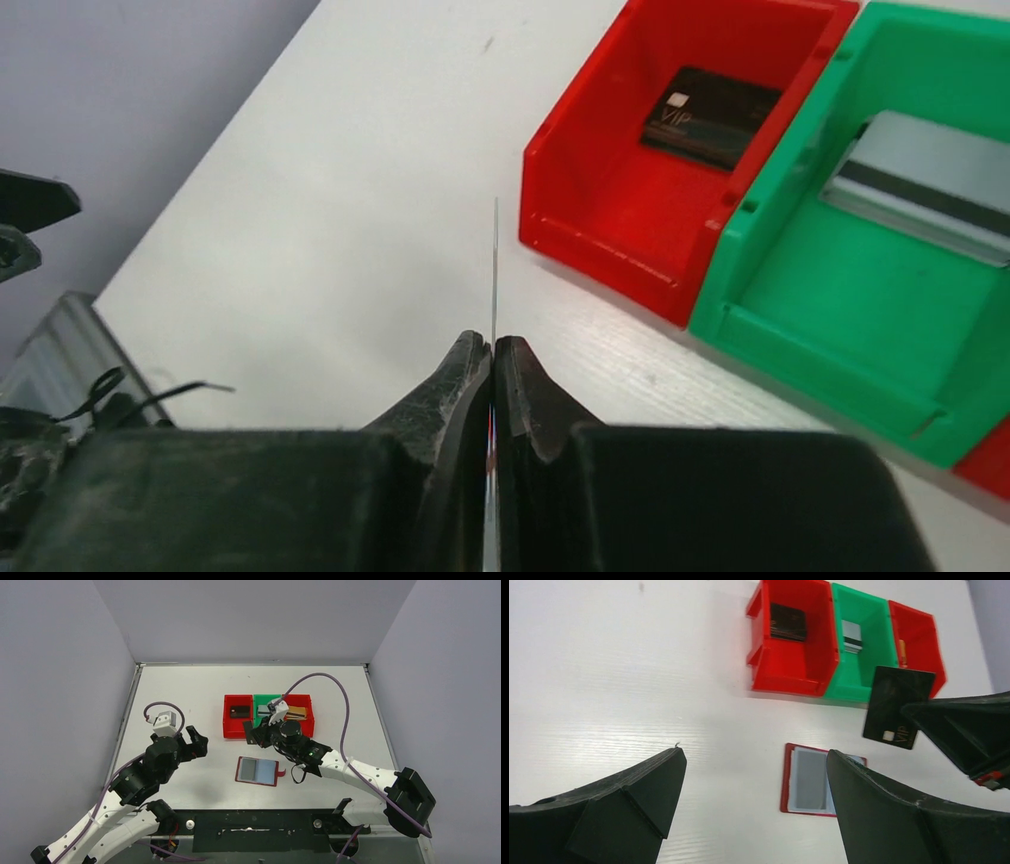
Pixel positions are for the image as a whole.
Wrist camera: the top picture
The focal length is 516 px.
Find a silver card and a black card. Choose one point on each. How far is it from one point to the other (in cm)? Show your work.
Silver card: pixel (916, 178), depth ≈ 26.3 cm
Black card: pixel (710, 115), depth ≈ 33.0 cm
Difference in the image plane ≈ 9.6 cm
Depth difference = 33.0 - 26.3 = 6.7 cm
Total distance = sqrt(difference in the image plane^2 + depth difference^2) = sqrt(9.6^2 + 6.7^2) = 11.7 cm
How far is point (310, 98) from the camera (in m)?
0.532
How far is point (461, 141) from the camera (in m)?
0.426
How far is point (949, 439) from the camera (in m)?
0.205
